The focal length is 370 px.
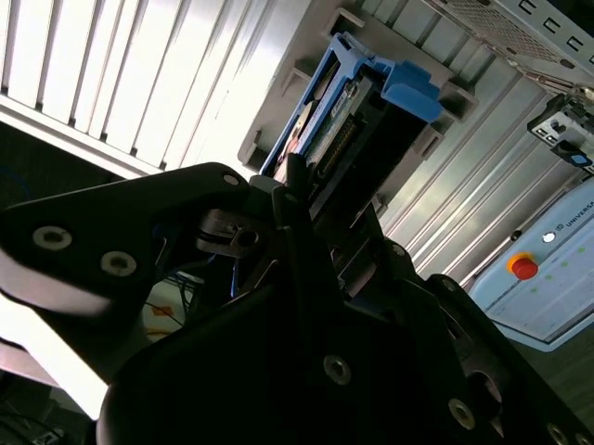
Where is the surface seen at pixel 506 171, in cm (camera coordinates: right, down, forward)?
(27.2, -6.4, 47.3)

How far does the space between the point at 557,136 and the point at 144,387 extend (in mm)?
376

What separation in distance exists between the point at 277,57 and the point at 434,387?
40.1cm

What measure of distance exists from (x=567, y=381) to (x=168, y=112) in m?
2.623

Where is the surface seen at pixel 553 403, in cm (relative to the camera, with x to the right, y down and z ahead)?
(6.3, 4.5, 8.9)

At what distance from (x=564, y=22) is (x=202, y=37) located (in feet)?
1.077

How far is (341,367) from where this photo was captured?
6.9 cm

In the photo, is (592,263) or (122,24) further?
(592,263)

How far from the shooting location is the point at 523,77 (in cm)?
41.3

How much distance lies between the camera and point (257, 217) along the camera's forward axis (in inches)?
4.44

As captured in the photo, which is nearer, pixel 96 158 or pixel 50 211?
pixel 50 211

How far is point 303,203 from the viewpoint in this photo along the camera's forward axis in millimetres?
118

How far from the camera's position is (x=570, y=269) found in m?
0.515

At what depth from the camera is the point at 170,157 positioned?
0.472 m

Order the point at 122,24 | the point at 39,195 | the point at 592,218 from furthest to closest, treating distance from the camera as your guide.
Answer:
the point at 39,195 > the point at 592,218 > the point at 122,24

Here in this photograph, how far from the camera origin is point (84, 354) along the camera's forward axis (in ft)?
0.211

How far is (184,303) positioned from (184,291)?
0.236 ft

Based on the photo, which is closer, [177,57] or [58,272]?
[58,272]

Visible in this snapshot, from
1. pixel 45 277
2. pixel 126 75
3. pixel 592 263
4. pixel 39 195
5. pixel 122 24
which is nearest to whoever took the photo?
pixel 45 277

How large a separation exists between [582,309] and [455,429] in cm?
65.1

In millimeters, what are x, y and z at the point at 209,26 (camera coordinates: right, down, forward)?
(-94, -209, 392)

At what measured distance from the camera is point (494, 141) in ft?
1.484

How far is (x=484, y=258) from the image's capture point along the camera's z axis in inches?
21.51
